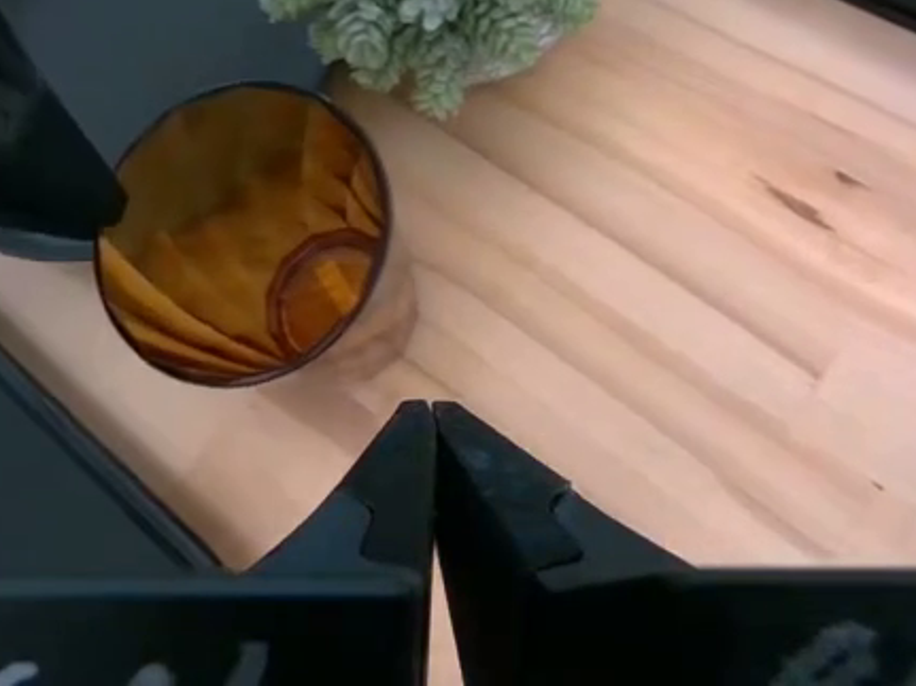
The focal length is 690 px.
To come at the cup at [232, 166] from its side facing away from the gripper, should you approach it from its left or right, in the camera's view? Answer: left
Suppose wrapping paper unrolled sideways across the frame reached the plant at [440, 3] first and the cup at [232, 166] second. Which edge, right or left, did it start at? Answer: right
